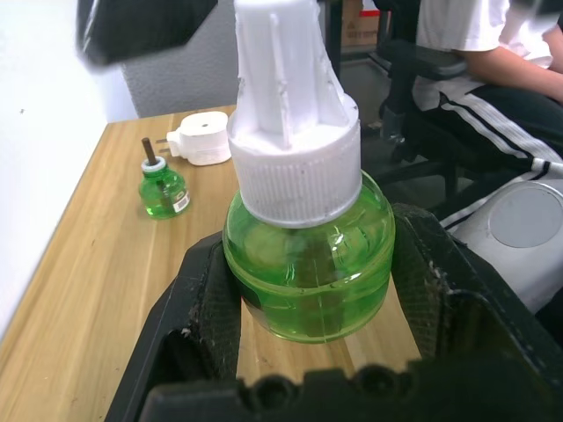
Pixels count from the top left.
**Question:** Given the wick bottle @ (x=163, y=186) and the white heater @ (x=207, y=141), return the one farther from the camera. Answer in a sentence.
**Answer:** In this photo, of the wick bottle @ (x=163, y=186) and the white heater @ (x=207, y=141), the more distant one is the white heater.

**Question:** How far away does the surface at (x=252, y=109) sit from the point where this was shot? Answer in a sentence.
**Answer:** The surface at (x=252, y=109) has a depth from the camera of 6.6 cm.

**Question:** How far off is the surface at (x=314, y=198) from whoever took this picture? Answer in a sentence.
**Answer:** From where the picture was taken, the surface at (x=314, y=198) is about 6.7 cm away.

